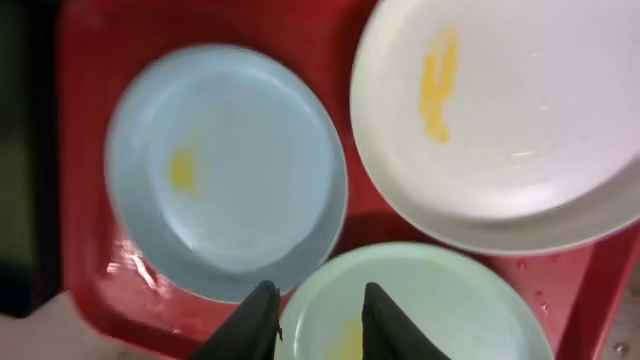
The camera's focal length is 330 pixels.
the red tray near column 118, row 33 lateral side vs the fingertips: left
lateral move to align with the white plate near column 525, row 150 (millimeters; positive means right): 130
approach-axis distance from the jaw tips to the white plate near column 525, row 150 (millimeters): 121
